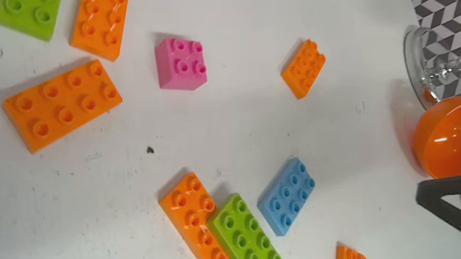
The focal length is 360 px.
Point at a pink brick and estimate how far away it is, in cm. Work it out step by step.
Location: (179, 54)
Edges: (157, 64), (204, 64)
Span in the image = 204 − 157 = 47 px
Physical span ≈ 3.6 cm
Distance from the camera = focal length × physical span ÷ span in the image = 360 × 3.6 ÷ 47 = 27.6 cm
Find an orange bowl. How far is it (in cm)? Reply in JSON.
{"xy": [460, 129], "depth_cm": 46.7}
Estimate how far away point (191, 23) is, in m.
0.31
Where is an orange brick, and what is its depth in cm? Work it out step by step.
Location: (76, 96)
Edges: (16, 128), (107, 76)
Span in the image = √((107 − 16)² + (128 − 76)²) = 105 px
Physical span ≈ 6.3 cm
Distance from the camera = focal length × physical span ÷ span in the image = 360 × 6.3 ÷ 105 = 21.6 cm
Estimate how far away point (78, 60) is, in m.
0.24
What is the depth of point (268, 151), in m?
0.33
